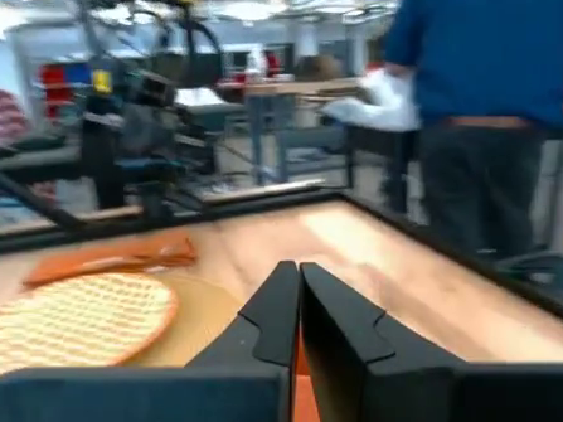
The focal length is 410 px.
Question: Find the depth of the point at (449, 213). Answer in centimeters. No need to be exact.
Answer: 123

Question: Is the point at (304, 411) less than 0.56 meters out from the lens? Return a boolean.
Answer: true

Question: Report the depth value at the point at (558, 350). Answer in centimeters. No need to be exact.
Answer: 37

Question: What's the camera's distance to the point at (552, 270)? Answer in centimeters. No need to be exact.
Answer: 47

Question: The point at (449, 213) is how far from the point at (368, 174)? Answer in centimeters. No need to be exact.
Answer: 51

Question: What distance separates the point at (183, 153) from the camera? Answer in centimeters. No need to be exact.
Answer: 63

